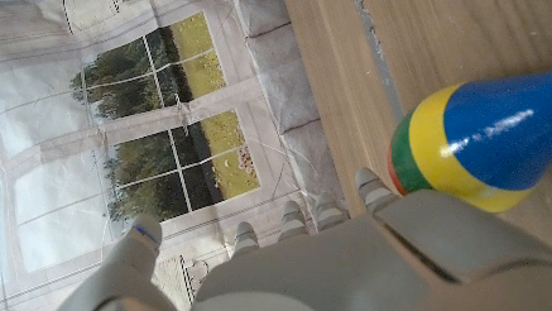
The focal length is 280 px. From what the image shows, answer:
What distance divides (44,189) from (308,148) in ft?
1.498

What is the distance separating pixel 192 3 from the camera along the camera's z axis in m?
0.561

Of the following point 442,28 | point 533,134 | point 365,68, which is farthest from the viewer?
point 365,68

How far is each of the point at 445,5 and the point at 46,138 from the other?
1.867 ft

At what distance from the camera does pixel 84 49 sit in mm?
534

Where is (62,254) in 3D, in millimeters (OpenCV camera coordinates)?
(-348, 148, 419)

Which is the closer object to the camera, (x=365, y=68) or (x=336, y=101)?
(x=365, y=68)

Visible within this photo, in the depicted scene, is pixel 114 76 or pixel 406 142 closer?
pixel 406 142

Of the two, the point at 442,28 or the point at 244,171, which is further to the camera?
the point at 244,171

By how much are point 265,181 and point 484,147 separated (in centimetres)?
39.4

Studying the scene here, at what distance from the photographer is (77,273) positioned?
414mm

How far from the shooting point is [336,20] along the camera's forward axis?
1.092ft

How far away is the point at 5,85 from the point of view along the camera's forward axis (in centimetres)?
47.9

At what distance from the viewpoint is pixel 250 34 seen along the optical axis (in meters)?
0.552

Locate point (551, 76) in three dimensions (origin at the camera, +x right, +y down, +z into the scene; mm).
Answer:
(86, -22, 99)

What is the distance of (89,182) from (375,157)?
0.442 m

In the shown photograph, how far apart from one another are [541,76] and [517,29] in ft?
0.161

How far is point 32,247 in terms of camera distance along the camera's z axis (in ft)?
1.390

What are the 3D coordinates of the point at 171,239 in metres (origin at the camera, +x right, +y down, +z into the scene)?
(-0.173, 0.127, 0.440)

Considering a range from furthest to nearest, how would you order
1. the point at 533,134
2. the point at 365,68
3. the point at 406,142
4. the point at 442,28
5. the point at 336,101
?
the point at 336,101 → the point at 365,68 → the point at 442,28 → the point at 406,142 → the point at 533,134

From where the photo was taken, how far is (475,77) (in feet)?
0.547

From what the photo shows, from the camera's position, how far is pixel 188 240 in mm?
443

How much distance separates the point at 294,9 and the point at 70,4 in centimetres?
47.2
